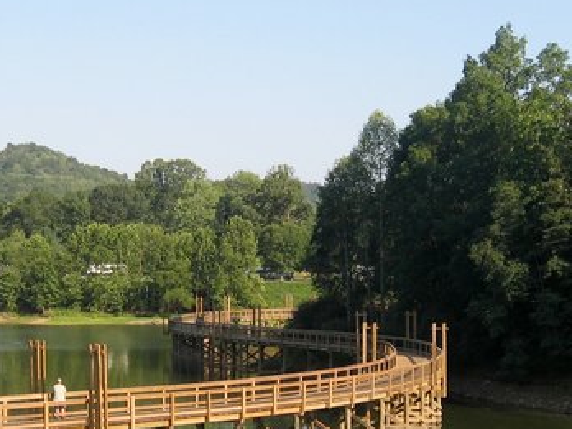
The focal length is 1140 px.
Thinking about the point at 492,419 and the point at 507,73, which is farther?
the point at 507,73

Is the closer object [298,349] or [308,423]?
[308,423]

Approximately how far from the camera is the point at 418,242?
2082 inches

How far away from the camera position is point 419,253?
5268cm

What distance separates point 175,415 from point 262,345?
31.4 metres

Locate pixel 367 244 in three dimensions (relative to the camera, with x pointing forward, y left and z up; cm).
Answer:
(6588, -469, -173)

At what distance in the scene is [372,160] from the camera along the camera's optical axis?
69887mm

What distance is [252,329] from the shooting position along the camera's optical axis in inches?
2175

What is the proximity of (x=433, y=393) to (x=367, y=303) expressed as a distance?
2706 centimetres

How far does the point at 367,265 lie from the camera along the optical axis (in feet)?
218

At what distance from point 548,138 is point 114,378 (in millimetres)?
23015

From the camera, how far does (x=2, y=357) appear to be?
66094mm

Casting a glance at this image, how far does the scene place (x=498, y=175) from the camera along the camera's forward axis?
163 ft

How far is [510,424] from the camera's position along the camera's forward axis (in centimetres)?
4016

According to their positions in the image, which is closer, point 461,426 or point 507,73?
point 461,426

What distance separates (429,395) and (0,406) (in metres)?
17.7

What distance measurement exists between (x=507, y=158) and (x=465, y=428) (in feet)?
49.3

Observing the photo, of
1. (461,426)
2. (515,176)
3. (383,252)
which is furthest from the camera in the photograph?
(383,252)

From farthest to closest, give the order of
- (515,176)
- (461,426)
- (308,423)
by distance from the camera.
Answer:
(515,176)
(461,426)
(308,423)

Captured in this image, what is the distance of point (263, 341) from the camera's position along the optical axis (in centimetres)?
5323

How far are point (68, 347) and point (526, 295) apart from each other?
37323mm

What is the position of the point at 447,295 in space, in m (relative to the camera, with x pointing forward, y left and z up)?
(51.52, -7.31, -3.66)

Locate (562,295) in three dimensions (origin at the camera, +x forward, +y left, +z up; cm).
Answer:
(4550, -1102, -323)
